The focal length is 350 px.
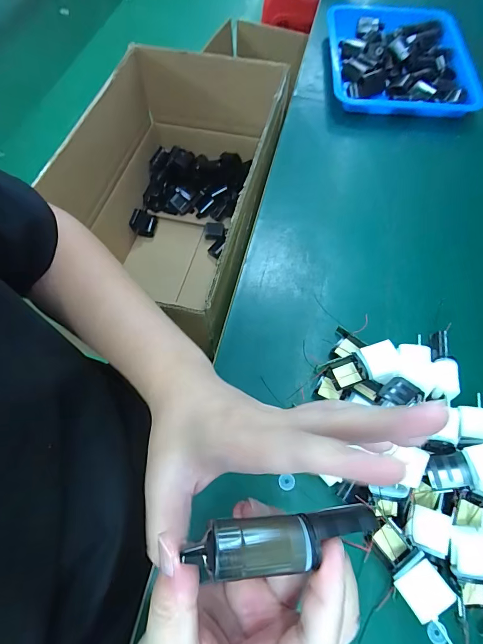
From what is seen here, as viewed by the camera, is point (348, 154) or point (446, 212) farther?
point (348, 154)

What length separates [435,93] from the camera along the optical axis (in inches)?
23.90

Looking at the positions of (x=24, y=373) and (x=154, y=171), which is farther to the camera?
(x=154, y=171)

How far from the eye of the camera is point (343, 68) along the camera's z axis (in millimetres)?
664

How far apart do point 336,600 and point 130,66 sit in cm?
76.0

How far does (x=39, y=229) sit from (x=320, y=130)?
534 mm

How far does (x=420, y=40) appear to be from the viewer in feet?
2.253

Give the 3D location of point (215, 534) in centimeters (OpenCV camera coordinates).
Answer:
(-1.2, 9.7, 15.7)

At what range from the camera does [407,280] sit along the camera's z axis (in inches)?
18.93

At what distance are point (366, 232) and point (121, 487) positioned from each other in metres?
0.464

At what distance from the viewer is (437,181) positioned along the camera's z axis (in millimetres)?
554

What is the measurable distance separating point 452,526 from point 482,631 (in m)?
0.087

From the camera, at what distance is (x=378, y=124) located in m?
0.622

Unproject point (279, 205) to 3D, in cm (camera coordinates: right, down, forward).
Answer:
(6.1, -18.3, 54.2)

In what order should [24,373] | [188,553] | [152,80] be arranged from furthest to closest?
[152,80], [24,373], [188,553]

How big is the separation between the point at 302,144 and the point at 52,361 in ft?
1.811

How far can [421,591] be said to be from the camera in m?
0.294

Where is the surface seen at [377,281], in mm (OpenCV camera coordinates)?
(191, -57, 483)

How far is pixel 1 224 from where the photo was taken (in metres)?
0.253

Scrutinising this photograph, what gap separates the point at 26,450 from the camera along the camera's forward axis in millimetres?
248

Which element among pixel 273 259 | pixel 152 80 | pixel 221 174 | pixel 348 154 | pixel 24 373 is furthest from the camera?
pixel 221 174

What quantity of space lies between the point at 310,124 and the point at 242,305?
39.7cm

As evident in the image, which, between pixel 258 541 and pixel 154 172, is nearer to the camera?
pixel 258 541
